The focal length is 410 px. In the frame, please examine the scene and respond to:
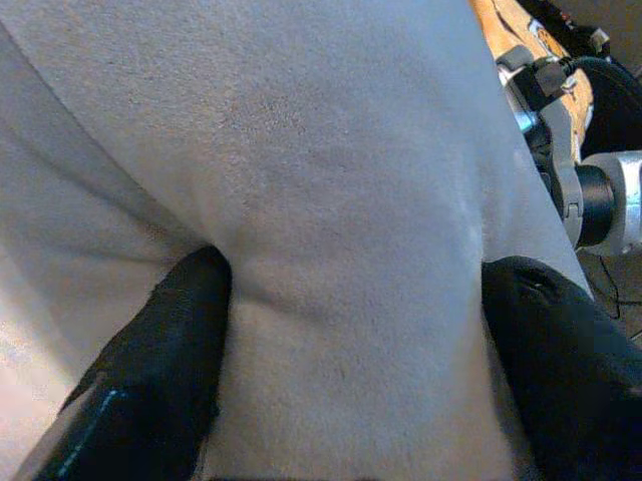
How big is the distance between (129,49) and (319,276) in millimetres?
50

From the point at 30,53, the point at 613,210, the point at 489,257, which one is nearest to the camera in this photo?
the point at 30,53

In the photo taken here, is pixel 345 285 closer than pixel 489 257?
Yes

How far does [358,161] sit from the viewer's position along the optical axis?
7.4 cm

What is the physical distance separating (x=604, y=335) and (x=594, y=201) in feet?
0.601

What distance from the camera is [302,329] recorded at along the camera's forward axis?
0.071 meters

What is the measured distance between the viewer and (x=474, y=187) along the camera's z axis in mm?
93

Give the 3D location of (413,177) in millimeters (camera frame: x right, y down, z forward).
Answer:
(17, -12, 77)

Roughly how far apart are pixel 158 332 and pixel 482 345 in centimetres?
5.9

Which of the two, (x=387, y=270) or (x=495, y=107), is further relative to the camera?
(x=495, y=107)

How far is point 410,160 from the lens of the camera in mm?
78

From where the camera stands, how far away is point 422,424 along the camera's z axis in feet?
0.220

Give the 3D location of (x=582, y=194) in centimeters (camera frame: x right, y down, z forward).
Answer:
(13.5, -2.3, 21.3)

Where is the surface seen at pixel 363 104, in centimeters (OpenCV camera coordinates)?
(0.7, -2.5, 7.5)

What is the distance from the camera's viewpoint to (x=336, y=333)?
6.9cm

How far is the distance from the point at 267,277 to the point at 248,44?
40 millimetres

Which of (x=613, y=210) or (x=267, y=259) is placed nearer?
(x=267, y=259)

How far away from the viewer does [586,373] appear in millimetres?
64

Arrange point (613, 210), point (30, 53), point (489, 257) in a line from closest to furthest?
point (30, 53) < point (489, 257) < point (613, 210)

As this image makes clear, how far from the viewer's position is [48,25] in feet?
0.219

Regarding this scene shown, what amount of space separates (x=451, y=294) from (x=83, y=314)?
9.2 centimetres

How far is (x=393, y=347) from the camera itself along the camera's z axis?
0.069 m

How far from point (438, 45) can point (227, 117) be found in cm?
5.1
